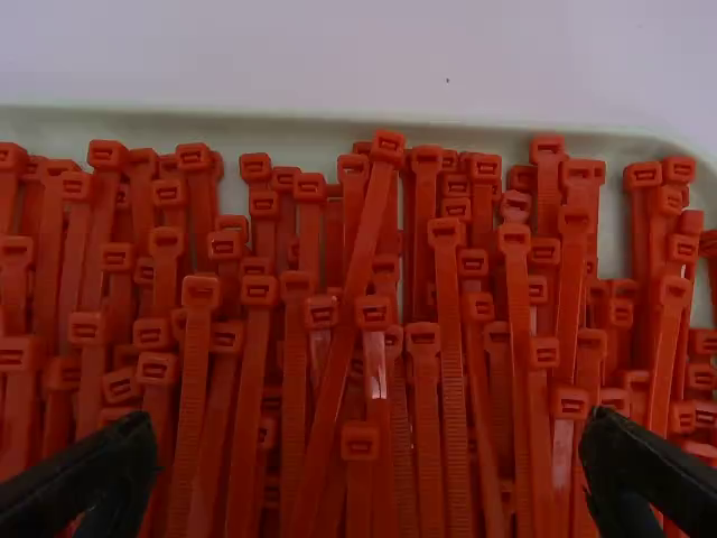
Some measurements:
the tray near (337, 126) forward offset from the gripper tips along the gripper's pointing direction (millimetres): 74
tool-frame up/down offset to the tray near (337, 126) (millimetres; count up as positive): +54
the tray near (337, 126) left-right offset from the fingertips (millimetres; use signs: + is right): -10
